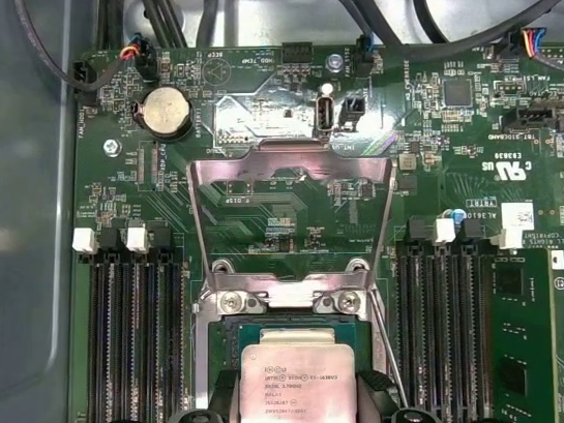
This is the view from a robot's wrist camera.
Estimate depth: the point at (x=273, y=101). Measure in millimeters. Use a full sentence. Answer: In this image, the depth of the point at (x=273, y=101) is roughly 176mm.
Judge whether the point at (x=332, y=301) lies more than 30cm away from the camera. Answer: no
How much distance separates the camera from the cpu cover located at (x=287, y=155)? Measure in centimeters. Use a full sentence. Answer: In this image, the depth of the cpu cover located at (x=287, y=155) is roughly 17.3cm.
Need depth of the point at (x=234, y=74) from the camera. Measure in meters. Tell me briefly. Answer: The point at (x=234, y=74) sits 0.178m from the camera.
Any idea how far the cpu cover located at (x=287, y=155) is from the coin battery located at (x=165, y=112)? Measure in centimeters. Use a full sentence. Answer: The cpu cover located at (x=287, y=155) and the coin battery located at (x=165, y=112) sit about 5.3cm from each other.
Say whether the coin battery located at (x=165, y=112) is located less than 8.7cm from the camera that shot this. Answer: no
